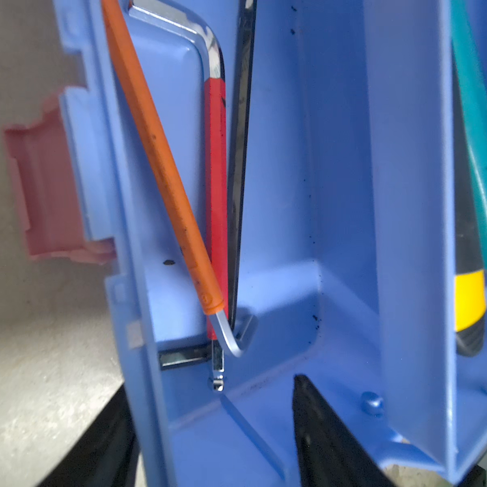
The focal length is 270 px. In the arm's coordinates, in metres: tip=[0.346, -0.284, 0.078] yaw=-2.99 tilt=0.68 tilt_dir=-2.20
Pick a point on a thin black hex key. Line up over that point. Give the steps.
Thin black hex key: pixel (241, 169)
Spot straight below the gripper: (165, 341)
Gap right in the image: about 0.037 m
Gap up in the image: about 0.084 m
Image right, in the arm's axes = (cos(yaw), sin(yaw)) = (cos(-2.99), sin(-2.99)) = (-0.989, -0.151)
Image up, in the arm's axes = (-sin(yaw), cos(yaw)) = (0.151, -0.989)
Move = gap right * image right + gap up * image up = 0.037 * (-0.989, -0.151) + 0.084 * (0.151, -0.989) = (-0.024, -0.089) m
Target = tip + move = (0.346, -0.284) + (-0.024, -0.089) = (0.322, -0.373) m
Distance to move = sqrt((-0.024)^2 + (-0.089)^2) = 0.092 m
Lined up to begin with (within 0.02 m)? 0.092 >= 0.02, so no
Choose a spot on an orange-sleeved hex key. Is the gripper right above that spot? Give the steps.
Orange-sleeved hex key: pixel (164, 160)
Spot straight below the gripper: (165, 341)
Gap right in the image: about -0.008 m
Gap up in the image: about 0.080 m
Image right, in the arm's axes = (cos(yaw), sin(yaw)) = (cos(-2.99), sin(-2.99)) = (-0.989, -0.151)
Image up, in the arm's axes = (-sin(yaw), cos(yaw)) = (0.151, -0.989)
Move = gap right * image right + gap up * image up = -0.008 * (-0.989, -0.151) + 0.080 * (0.151, -0.989) = (0.020, -0.078) m
Target = tip + move = (0.346, -0.284) + (0.020, -0.078) = (0.366, -0.362) m
Distance to move = sqrt(0.020^2 + (-0.078)^2) = 0.081 m
Lined up (within 0.02 m)? 0.081 >= 0.02, so no
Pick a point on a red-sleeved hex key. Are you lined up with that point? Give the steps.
Red-sleeved hex key: pixel (217, 190)
Spot straight below the gripper: (165, 341)
Gap right in the image: about 0.021 m
Gap up in the image: about 0.073 m
Image right, in the arm's axes = (cos(yaw), sin(yaw)) = (cos(-2.99), sin(-2.99)) = (-0.989, -0.151)
Image up, in the arm's axes = (-sin(yaw), cos(yaw)) = (0.151, -0.989)
Move = gap right * image right + gap up * image up = 0.021 * (-0.989, -0.151) + 0.073 * (0.151, -0.989) = (-0.010, -0.075) m
Target = tip + move = (0.346, -0.284) + (-0.010, -0.075) = (0.336, -0.359) m
Distance to move = sqrt((-0.010)^2 + (-0.075)^2) = 0.076 m
Lined up (within 0.02 m)? 0.076 >= 0.02, so no
